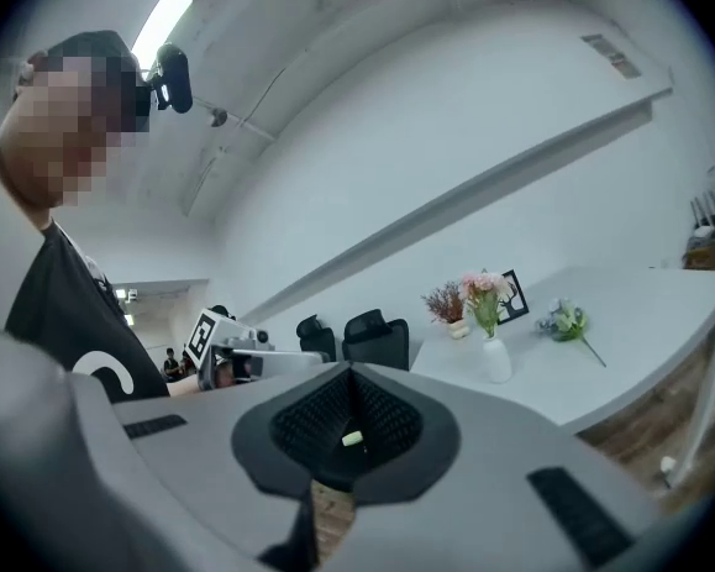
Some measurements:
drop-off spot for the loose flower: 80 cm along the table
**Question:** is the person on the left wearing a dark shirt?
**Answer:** yes, a dark one

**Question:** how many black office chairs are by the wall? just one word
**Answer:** two

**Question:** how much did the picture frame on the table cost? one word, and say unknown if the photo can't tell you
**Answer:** unknown

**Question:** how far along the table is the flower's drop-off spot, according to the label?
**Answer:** 80 cm

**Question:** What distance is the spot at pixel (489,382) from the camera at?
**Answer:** 40.7 cm

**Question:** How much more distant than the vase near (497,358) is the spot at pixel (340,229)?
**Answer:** 94.3 cm

